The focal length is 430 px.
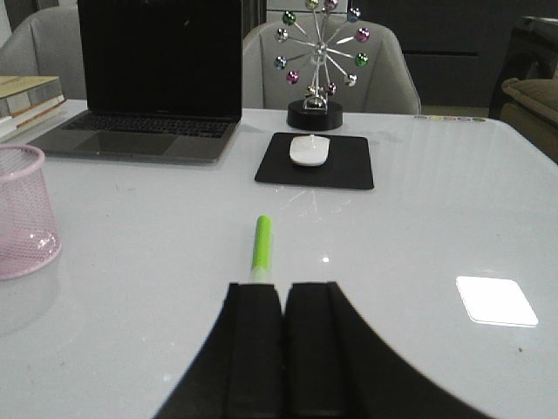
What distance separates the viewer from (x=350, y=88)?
1011 millimetres

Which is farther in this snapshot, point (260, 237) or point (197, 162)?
point (197, 162)

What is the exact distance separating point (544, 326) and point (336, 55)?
79.7 cm

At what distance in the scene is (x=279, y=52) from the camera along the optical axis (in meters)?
1.03

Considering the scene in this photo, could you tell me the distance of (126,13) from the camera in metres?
0.78

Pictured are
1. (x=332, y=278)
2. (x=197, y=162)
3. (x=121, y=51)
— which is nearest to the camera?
(x=332, y=278)

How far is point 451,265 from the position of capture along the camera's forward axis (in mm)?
429

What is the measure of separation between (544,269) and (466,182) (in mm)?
196

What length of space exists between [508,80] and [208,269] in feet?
5.20

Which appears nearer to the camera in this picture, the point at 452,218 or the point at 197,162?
the point at 452,218

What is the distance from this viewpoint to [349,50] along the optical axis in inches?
39.90

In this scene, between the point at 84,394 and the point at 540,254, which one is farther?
the point at 540,254

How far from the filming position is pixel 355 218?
19.96 inches

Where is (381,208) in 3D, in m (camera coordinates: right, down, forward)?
(0.130, 0.011, 0.532)

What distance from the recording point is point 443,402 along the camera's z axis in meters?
0.07

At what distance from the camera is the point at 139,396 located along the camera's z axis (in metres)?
0.29

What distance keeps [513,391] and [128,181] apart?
0.49 meters

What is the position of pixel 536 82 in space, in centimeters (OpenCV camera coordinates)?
(88.5, -39.7, 147.2)

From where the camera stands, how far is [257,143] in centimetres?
72.5

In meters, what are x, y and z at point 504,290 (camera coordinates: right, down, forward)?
(0.209, 0.083, 0.397)

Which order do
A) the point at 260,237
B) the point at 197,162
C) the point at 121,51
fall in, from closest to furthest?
the point at 260,237 → the point at 197,162 → the point at 121,51

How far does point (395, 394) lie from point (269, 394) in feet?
0.07

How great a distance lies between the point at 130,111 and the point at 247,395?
2.718ft
